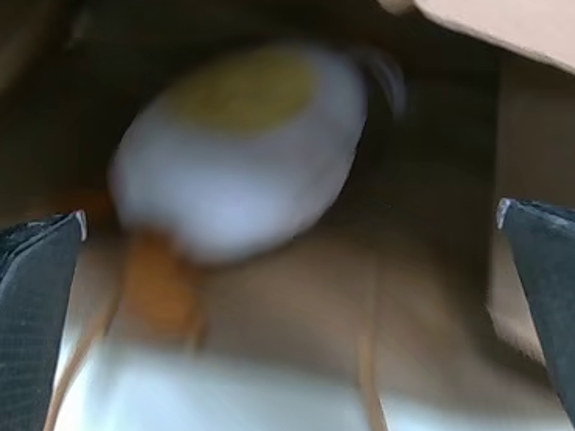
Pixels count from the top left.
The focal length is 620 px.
From the camera's point of view, which is nearer: point (571, 364) or the egg plush at (243, 151)?
=> point (571, 364)
Which one is closer to the lens, point (5, 353) or point (281, 207), in this image?
=> point (5, 353)
i need the depth for point (116, 162)
=> approx. 0.172 m
Checking: how far is the egg plush at (243, 151) from point (281, 207)?
=> approx. 0.018 m
